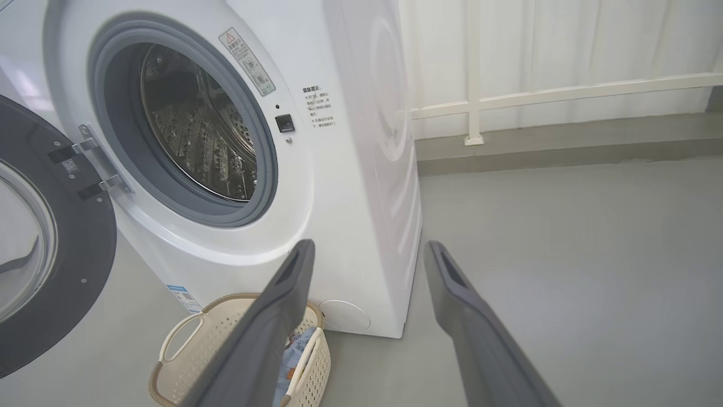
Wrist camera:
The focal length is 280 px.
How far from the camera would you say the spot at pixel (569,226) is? roughly 74.8 cm
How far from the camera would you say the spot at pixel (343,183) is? roughly 37.7 cm
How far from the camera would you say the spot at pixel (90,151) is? roughly 48.5 cm
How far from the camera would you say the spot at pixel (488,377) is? roughly 5.9 cm
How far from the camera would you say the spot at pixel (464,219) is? roughly 88.8 cm
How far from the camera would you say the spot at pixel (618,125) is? roughly 102.5 cm
